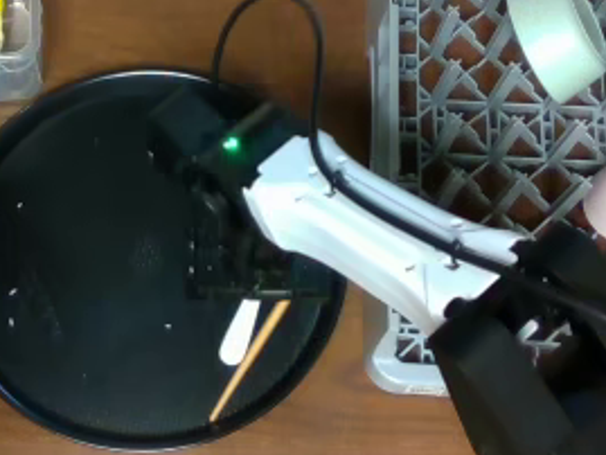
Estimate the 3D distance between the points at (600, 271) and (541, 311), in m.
0.05
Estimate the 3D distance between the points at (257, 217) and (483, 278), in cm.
17.1
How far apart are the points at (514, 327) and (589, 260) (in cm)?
5.5
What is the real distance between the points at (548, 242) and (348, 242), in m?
0.11
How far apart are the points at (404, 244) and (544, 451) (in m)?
0.12
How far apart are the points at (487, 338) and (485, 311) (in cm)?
1.5
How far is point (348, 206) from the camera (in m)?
0.57
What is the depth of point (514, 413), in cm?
47.5
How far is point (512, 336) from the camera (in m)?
0.47
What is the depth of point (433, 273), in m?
0.51
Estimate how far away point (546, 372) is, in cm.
51.8
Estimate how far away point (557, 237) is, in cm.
49.4
